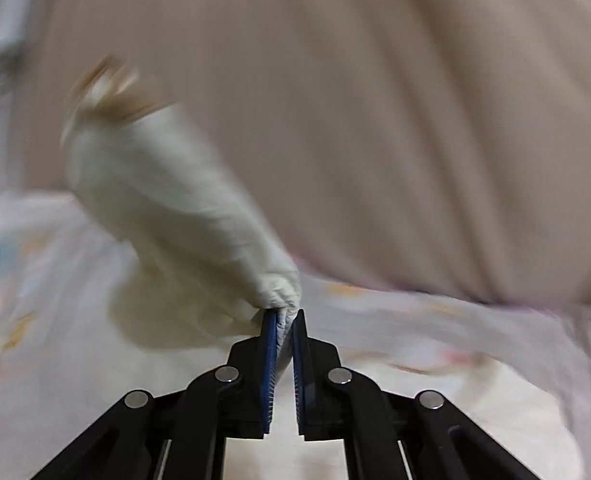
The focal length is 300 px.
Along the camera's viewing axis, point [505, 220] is 43.3 centimeters out.
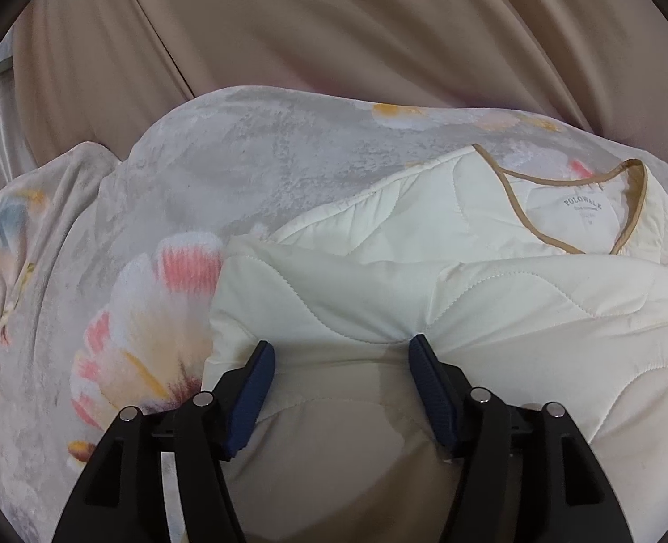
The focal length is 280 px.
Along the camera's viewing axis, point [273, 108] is 27.1 centimeters out.
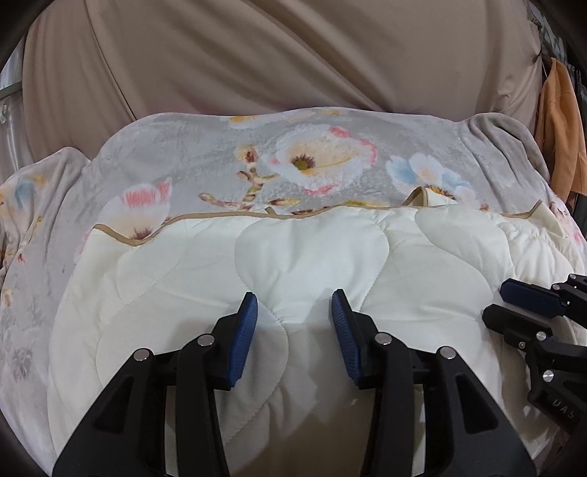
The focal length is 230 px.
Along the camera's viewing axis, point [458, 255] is 13.6 centimeters out.
